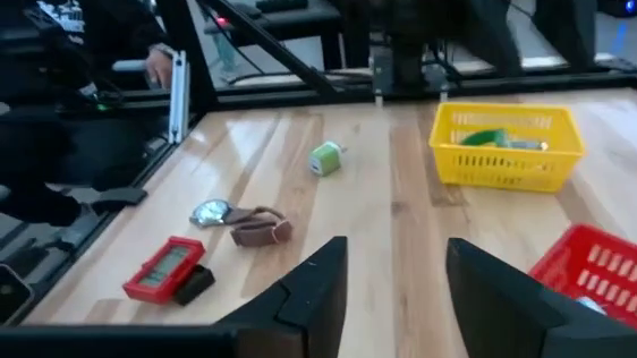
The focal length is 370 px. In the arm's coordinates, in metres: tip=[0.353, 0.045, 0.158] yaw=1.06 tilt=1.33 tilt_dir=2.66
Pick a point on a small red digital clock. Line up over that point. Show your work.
Small red digital clock: pixel (152, 286)
Spot straight below the gripper: below the picture
Gap right in the picture ≈ -0.197 m
Gap up in the picture ≈ 0.122 m
Picture right, in the arm's axes = (cos(yaw), sin(yaw)) = (cos(1.06), sin(1.06)) = (0.489, 0.872)
Picture up, in the arm's axes = (-sin(yaw), cos(yaw)) = (-0.872, 0.489)
Move = gap right * picture right + gap up * picture up = -0.197 * (0.489, 0.872) + 0.122 * (-0.872, 0.489) = (-0.203, -0.112) m
New position = tip + move = (0.353, 0.045) + (-0.203, -0.112) = (0.150, -0.067) m
Length of the move = sqrt((-0.203)^2 + (-0.112)^2) = 0.232 m
Lined up before moving (within 0.02 m)? 0.232 >= 0.02, so no
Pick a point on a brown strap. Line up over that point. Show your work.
Brown strap: pixel (257, 231)
Spot straight below the gripper: below the picture
Gap right in the picture ≈ -0.125 m
Gap up in the picture ≈ 0.189 m
Picture right, in the arm's axes = (cos(yaw), sin(yaw)) = (cos(1.06), sin(1.06)) = (0.489, 0.872)
Picture up, in the arm's axes = (-sin(yaw), cos(yaw)) = (-0.872, 0.489)
Move = gap right * picture right + gap up * picture up = -0.125 * (0.489, 0.872) + 0.189 * (-0.872, 0.489) = (-0.226, -0.017) m
New position = tip + move = (0.353, 0.045) + (-0.226, -0.017) = (0.127, 0.028) m
Length of the move = sqrt((-0.226)^2 + (-0.017)^2) = 0.227 m
Lined up before moving (within 0.02 m)? 0.227 >= 0.02, so no
